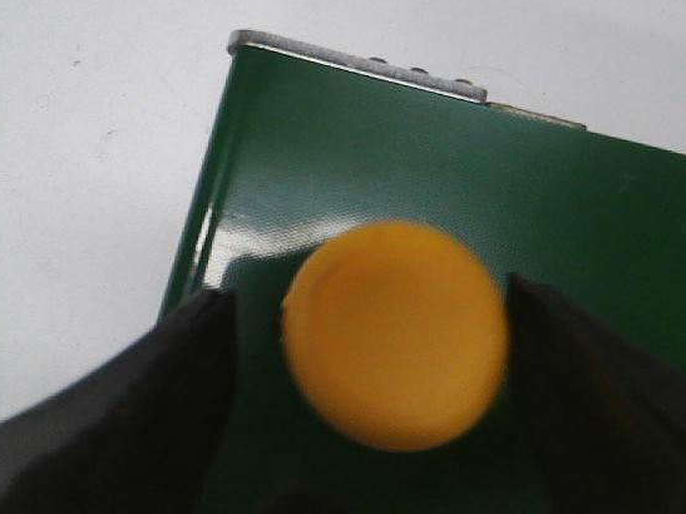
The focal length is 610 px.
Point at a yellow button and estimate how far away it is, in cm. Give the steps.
Location: (395, 322)
Endpoints: (395, 221), (395, 450)
Apparent span = 450 - 221 = 229 px
Physical span ≈ 4.2 cm
Distance from the camera = focal length · physical span / apparent span = 610 · 4.2 / 229 = 11.2 cm
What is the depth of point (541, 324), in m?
0.112
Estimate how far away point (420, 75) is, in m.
0.190
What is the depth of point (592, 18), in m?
0.275
